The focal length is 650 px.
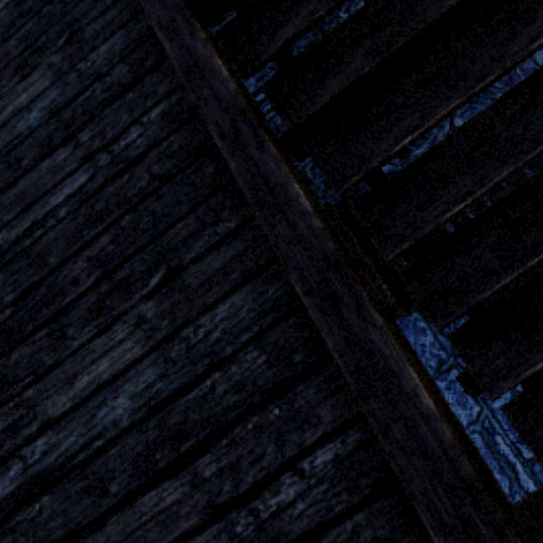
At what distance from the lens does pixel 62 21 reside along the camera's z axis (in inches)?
125

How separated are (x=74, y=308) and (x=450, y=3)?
2.12 meters

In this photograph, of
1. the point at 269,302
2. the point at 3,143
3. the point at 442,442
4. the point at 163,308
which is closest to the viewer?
the point at 442,442

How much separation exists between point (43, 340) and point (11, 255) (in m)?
0.47

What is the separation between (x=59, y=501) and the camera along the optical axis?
2.39 metres

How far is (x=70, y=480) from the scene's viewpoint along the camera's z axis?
2.40 meters

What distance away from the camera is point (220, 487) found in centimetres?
214

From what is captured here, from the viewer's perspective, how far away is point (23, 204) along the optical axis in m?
2.90

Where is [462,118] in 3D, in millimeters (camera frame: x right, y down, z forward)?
(2660, -2160, 8833)

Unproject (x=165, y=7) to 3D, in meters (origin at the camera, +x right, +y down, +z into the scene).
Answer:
(-0.48, -1.19, 2.74)

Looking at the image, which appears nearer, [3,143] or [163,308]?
[163,308]

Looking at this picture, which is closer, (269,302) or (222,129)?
(269,302)

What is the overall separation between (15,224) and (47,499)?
1.13 metres

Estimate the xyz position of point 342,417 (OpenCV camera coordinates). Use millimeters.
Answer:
(204, 394, 2018)

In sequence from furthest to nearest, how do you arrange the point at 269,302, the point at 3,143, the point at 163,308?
the point at 3,143, the point at 163,308, the point at 269,302

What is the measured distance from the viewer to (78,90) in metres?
2.96

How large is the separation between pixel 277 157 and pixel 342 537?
3.77ft

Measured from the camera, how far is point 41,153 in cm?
295

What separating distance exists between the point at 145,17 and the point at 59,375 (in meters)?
1.60

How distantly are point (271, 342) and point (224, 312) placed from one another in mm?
210

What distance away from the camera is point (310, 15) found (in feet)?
9.71

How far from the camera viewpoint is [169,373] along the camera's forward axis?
2.32 meters
